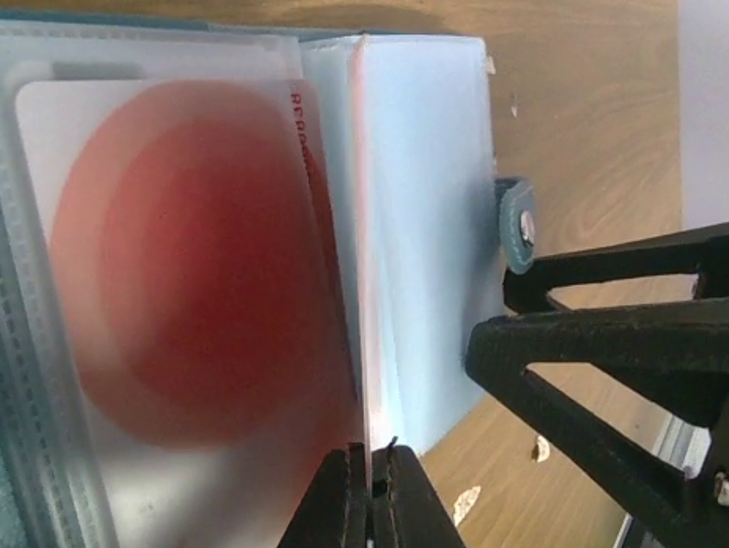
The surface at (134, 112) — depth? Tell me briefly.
7.5 centimeters from the camera.

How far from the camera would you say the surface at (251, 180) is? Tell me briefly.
About 9.2 centimeters.

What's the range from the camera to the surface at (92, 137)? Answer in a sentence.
It's about 7.2 centimeters away.

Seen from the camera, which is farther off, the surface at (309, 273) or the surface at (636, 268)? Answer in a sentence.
The farther one is the surface at (636, 268).

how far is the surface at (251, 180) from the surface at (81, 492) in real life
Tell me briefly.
About 4.7 centimeters, straight-line.

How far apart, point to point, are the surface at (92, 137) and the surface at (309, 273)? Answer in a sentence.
It comes to 4.4 centimeters.

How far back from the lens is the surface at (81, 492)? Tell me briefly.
Roughly 7.4 centimeters from the viewpoint.

